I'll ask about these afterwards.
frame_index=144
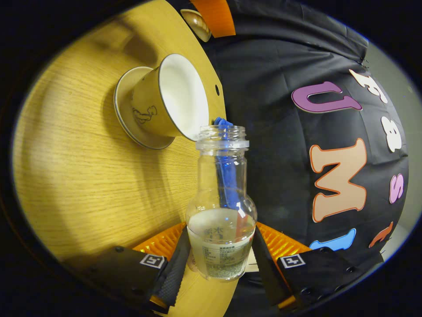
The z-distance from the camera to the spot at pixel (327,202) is 41.1cm.
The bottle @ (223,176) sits 9.8cm from the camera.
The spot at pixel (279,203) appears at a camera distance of 50.0cm.
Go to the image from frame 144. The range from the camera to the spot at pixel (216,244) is 9.0cm.
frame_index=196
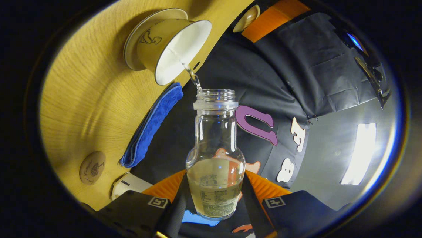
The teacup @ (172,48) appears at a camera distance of 12.4cm.
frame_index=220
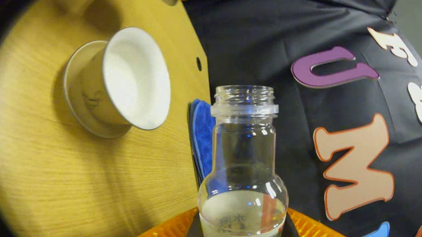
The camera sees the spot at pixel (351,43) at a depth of 59.3cm.
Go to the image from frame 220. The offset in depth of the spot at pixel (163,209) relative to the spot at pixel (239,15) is -56.2cm.
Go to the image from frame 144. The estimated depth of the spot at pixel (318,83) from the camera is 47.5cm.
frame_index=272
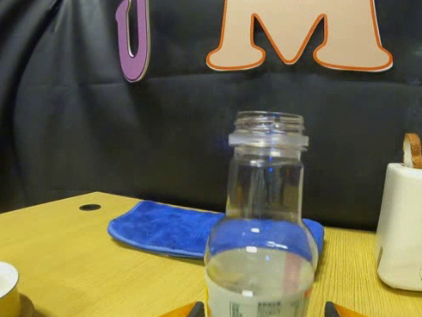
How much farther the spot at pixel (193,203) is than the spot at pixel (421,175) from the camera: 41.8cm.
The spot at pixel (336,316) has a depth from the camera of 10.6cm.
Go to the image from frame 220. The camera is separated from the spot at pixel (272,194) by 9.2cm.
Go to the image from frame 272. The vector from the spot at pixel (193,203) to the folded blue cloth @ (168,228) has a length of 21.8cm.
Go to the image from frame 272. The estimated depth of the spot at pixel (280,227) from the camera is 12.0cm.
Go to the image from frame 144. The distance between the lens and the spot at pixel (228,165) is 9.7cm.
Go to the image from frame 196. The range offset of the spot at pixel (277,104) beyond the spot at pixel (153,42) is 80.7cm.
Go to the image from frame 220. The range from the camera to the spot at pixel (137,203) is 17.2cm.
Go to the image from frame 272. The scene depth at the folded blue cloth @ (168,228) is 43.0cm.
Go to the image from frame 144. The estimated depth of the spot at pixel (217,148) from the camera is 9.5cm.
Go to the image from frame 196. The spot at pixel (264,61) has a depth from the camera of 83.4cm.
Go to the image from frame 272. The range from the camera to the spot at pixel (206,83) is 58.8cm.
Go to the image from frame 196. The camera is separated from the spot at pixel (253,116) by 73.9cm.
